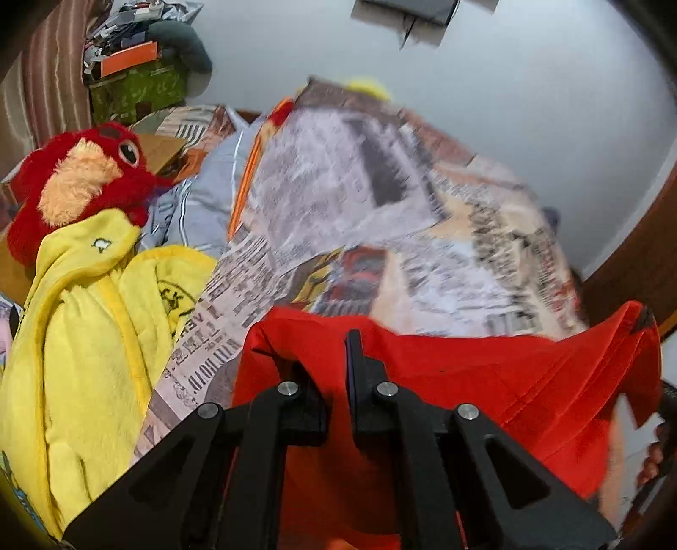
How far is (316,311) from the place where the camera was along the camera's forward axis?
0.274 meters

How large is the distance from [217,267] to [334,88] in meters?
0.390

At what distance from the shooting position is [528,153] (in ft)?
3.331

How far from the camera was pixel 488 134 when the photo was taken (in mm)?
1023

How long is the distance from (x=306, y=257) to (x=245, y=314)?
0.100 metres

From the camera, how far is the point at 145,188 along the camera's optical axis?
302 millimetres

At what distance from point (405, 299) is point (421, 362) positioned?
107 millimetres

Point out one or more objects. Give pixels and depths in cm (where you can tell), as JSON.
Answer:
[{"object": "red plush toy", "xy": [85, 169]}, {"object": "bed", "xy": [381, 191], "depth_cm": 37.4}, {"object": "grey-blue striped cloth", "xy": [203, 203], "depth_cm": 30.7}, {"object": "fuzzy yellow garment", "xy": [85, 339]}, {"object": "red garment", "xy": [466, 372], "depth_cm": 16.8}]

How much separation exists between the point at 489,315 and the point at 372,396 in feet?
0.783

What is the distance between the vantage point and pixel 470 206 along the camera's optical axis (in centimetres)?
42.1

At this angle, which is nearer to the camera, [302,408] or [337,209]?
[302,408]

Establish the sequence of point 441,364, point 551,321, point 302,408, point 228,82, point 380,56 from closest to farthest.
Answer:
point 302,408 → point 441,364 → point 551,321 → point 380,56 → point 228,82

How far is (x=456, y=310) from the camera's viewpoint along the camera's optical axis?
0.267 m

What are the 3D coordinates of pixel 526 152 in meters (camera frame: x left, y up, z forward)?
(-1.010, 0.654, 1.016)

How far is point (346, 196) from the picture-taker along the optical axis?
0.354 meters

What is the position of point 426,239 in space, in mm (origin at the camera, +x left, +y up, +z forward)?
(-131, 51, 373)

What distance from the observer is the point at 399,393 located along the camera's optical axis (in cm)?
7.6
